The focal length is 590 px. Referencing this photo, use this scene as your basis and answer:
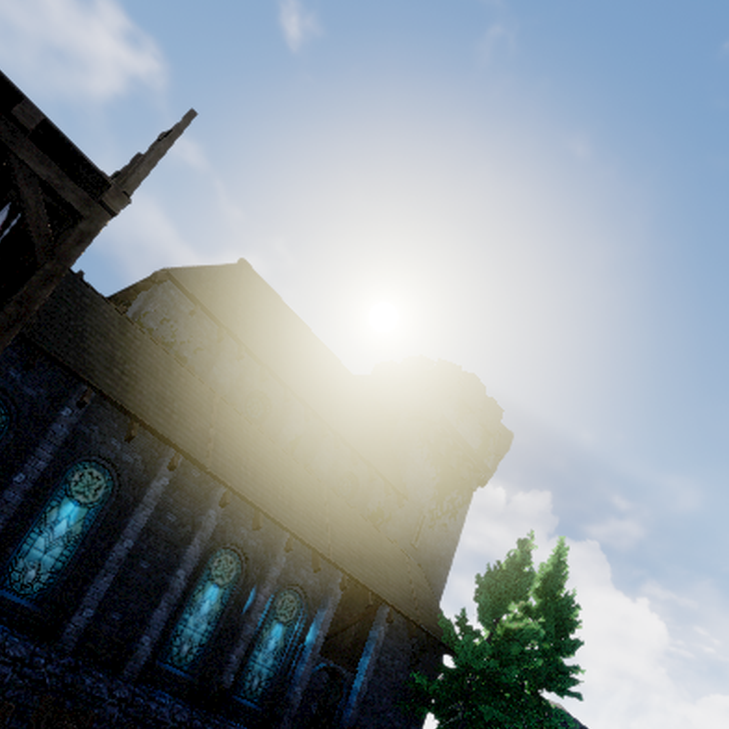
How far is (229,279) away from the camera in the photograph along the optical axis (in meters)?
25.3

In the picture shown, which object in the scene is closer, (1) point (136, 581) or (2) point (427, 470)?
(1) point (136, 581)

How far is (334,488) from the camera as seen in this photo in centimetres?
2433

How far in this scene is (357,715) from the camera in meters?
20.1

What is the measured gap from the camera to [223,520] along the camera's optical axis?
59.0 feet

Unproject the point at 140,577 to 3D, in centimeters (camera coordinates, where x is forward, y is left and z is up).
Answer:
(1570, 622, -595)

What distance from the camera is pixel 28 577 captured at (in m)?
13.8

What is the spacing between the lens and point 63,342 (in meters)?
15.3

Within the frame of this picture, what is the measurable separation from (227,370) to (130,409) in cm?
663

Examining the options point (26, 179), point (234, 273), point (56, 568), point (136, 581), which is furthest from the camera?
point (234, 273)

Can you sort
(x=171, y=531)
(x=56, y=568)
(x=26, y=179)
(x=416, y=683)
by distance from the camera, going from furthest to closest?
(x=416, y=683) > (x=171, y=531) > (x=56, y=568) > (x=26, y=179)

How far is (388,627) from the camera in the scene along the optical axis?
2267 centimetres

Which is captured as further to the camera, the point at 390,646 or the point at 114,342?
the point at 390,646

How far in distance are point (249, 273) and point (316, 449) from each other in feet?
28.6

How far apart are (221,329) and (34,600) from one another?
37.3 ft

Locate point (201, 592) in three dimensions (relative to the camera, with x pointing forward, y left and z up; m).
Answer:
(17.04, 4.91, -6.91)

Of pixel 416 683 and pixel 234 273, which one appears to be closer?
pixel 416 683

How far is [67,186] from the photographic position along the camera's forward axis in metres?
9.03

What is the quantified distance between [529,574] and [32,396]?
64.0 feet

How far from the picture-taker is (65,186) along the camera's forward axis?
901cm

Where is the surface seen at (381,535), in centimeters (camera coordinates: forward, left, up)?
(2525, -73, -755)

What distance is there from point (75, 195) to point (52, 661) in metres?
11.0

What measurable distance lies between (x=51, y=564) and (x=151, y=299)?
33.5 ft
